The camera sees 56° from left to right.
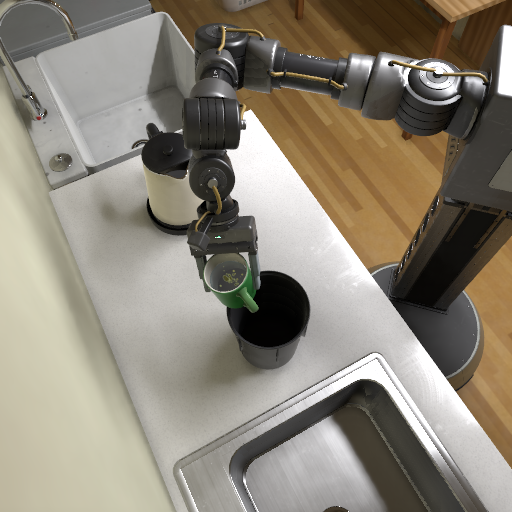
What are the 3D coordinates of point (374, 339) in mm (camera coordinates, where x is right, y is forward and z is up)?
(268, 1082, -189)

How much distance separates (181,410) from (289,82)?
695 millimetres

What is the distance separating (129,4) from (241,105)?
4.227ft

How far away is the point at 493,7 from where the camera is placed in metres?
2.508

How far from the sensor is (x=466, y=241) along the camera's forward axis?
4.550 feet

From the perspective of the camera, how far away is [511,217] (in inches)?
48.80

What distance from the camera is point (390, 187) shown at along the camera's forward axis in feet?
7.829

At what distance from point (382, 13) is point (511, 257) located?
1783 millimetres

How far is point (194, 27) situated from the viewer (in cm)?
298.9

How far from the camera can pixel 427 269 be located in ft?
5.185

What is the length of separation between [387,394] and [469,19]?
2487mm

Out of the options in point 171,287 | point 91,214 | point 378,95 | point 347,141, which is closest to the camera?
point 378,95

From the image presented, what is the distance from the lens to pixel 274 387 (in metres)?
1.036

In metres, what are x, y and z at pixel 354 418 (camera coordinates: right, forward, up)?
(0.240, 1.165, -0.396)

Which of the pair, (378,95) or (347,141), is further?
(347,141)

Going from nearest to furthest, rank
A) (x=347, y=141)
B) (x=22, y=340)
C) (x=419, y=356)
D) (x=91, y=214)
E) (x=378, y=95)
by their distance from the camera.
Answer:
(x=22, y=340), (x=378, y=95), (x=419, y=356), (x=91, y=214), (x=347, y=141)

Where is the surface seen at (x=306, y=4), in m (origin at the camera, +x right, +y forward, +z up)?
(0.324, 3.072, 1.616)

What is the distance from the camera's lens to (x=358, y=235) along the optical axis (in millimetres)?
2260

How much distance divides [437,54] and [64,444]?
2.114 metres

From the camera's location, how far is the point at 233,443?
3.221 feet

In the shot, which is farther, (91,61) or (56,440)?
(91,61)

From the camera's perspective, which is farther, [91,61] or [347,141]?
[347,141]
